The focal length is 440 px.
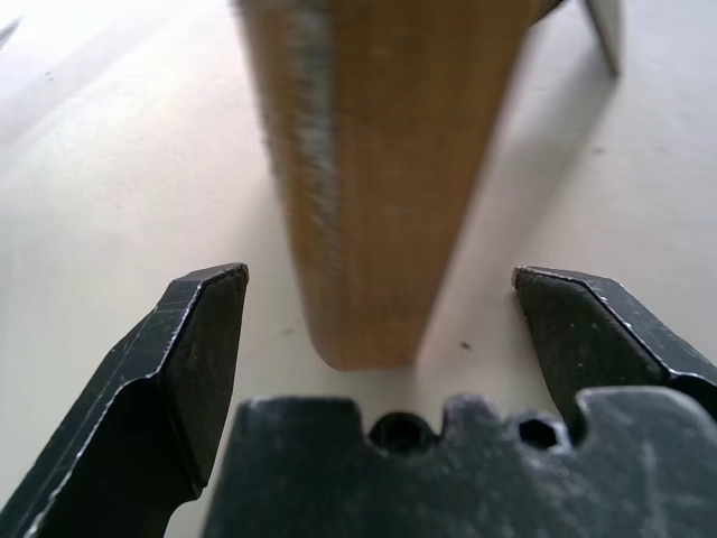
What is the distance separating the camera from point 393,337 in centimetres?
9.6

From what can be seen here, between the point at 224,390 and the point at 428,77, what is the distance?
0.062 metres

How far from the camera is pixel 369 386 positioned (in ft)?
0.346

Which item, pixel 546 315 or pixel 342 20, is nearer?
pixel 342 20

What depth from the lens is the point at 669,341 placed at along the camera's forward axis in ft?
0.210

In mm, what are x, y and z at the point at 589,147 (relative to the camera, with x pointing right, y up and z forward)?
(69, 35, 127)

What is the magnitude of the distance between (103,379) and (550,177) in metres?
0.117

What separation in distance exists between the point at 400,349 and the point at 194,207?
0.327 ft

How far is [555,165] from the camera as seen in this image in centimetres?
12.6

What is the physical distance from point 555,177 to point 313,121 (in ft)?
0.301

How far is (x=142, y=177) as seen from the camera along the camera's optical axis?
184mm

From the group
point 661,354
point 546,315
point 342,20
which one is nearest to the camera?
point 342,20

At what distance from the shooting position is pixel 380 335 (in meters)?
0.093

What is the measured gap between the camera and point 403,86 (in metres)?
0.052

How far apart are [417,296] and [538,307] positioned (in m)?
0.026

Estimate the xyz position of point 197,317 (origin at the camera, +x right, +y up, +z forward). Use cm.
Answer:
(-2.5, -0.8, 7.1)

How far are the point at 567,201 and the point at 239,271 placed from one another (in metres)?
0.088

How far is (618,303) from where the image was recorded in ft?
0.235

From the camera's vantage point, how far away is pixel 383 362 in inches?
4.10

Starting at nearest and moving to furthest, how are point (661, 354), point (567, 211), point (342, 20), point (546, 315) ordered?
1. point (342, 20)
2. point (661, 354)
3. point (546, 315)
4. point (567, 211)

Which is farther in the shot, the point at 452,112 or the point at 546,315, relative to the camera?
the point at 546,315

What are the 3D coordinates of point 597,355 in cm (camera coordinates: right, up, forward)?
(4.0, -1.4, 7.2)

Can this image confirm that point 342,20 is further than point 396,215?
No
